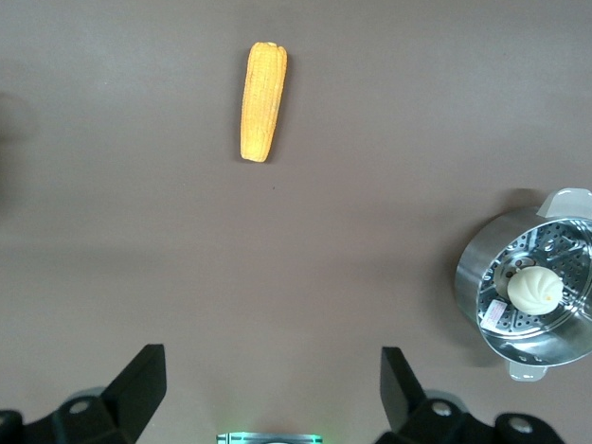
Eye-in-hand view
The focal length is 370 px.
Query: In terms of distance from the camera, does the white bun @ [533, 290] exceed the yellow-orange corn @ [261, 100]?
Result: Yep.
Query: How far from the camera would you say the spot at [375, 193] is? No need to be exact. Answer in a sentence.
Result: The z-distance from the camera to the spot at [375, 193] is 560 mm.
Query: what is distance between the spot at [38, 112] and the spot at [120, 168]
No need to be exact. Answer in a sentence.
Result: The distance from the spot at [38, 112] to the spot at [120, 168] is 133 mm.
